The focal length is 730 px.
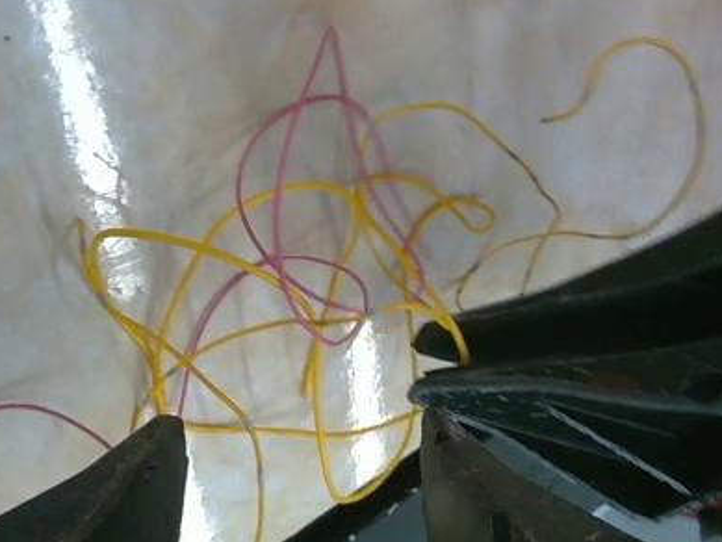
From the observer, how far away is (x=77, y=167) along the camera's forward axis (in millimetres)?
164

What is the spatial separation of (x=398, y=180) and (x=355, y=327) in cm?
5.1

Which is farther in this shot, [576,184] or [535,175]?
[576,184]

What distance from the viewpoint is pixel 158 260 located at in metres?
0.186

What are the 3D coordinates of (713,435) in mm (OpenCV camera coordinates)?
(90, 42, 189)

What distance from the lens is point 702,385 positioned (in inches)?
6.61

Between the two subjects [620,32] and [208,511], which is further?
[620,32]

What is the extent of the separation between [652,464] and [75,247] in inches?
6.21

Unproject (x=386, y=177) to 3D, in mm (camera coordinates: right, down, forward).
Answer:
(8, -29, 237)

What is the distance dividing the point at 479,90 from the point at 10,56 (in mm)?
157

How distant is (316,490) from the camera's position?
0.850ft

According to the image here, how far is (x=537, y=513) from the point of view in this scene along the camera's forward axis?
9.2 cm

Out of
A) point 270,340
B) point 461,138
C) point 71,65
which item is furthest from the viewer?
point 461,138

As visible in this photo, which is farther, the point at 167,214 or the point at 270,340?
the point at 270,340

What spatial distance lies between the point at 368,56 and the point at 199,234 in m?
0.073

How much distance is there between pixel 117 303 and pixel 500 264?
0.167 meters

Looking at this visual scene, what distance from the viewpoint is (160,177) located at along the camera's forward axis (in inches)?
7.07

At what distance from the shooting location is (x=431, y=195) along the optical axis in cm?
25.6

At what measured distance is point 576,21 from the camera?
0.933 feet

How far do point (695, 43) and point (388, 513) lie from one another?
0.834ft

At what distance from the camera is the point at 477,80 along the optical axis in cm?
25.5

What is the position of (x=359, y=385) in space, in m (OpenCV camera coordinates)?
(-0.001, 0.041, 0.259)

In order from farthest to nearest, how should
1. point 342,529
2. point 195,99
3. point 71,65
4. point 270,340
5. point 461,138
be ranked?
point 342,529
point 461,138
point 270,340
point 195,99
point 71,65
